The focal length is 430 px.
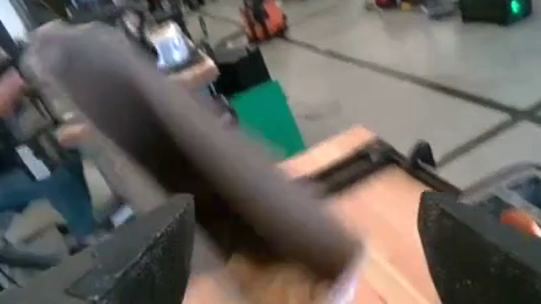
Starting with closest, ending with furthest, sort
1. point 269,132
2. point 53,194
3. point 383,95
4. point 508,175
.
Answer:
point 508,175
point 269,132
point 53,194
point 383,95

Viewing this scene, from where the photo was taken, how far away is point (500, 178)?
17.76 inches

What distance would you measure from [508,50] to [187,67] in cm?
212.3

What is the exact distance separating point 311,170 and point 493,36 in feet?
9.152

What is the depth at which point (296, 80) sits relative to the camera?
3807 mm

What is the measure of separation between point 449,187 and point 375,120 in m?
2.034

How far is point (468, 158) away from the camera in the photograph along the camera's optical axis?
2065 mm

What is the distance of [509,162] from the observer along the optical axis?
76.36 inches

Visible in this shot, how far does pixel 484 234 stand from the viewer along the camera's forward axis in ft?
0.265

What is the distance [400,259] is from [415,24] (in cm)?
368.4

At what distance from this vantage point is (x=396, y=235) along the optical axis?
68.4cm

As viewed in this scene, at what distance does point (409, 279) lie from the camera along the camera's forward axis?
0.604 m

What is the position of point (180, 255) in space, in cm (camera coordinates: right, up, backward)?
(-1.9, -2.2, -9.1)

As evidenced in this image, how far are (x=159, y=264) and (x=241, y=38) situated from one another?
5.456m

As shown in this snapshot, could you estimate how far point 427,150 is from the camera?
0.798 meters

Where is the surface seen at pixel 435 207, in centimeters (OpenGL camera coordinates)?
(3.7, -1.3, -9.9)

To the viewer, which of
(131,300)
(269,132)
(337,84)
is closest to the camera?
(131,300)

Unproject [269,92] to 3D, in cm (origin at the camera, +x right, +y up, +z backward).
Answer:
(-0.4, 27.9, -203.3)

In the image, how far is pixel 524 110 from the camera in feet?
7.304

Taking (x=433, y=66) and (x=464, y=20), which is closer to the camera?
(x=433, y=66)

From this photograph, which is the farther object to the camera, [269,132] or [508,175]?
[269,132]

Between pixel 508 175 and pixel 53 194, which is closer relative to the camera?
pixel 508 175

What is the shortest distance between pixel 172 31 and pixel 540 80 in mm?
2015
